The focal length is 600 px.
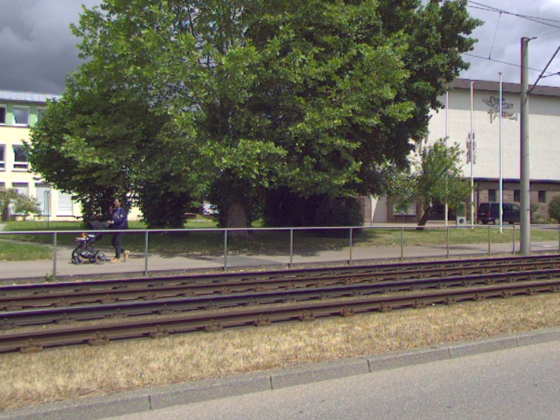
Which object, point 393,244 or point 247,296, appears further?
point 393,244

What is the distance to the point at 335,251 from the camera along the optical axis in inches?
704

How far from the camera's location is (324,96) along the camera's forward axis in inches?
745

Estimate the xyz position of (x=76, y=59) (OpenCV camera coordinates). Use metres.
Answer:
(-7.48, -5.33, 21.70)

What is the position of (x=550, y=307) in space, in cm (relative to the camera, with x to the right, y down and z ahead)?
(374, 129, 848)

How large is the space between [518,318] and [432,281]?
497cm

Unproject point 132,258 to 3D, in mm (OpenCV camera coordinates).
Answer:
(-3788, 1184, 15277)

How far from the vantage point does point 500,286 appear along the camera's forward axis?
11.1 meters

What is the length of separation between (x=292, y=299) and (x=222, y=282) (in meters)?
2.02

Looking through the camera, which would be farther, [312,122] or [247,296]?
[312,122]

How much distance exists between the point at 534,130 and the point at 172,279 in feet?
216

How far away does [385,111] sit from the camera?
20.6 metres

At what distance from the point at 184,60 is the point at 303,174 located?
200 inches

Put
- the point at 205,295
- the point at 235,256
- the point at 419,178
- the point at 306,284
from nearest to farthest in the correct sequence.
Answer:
the point at 205,295
the point at 306,284
the point at 235,256
the point at 419,178

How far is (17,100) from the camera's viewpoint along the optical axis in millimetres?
44239

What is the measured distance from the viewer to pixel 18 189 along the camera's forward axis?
43497 millimetres

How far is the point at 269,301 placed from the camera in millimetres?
9649

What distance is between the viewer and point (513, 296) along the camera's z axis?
1006 cm

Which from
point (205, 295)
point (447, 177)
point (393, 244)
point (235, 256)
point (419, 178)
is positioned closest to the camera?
point (205, 295)

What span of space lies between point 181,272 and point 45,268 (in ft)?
9.82

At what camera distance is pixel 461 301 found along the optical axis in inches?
372

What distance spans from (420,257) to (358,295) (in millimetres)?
7744

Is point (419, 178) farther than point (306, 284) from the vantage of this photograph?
Yes
